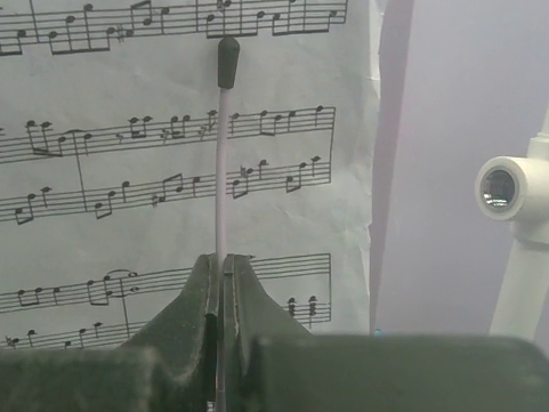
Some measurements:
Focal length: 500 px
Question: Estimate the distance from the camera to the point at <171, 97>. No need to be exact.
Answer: I'd say 6 inches.

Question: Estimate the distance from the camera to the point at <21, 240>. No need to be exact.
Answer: I'd say 6 inches.

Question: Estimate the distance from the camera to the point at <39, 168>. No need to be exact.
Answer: I'd say 6 inches.

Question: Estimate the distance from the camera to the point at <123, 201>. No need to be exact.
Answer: I'd say 7 inches.

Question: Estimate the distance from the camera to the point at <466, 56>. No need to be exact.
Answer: I'd say 17 inches.

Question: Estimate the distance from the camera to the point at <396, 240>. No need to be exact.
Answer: I'd say 19 inches.

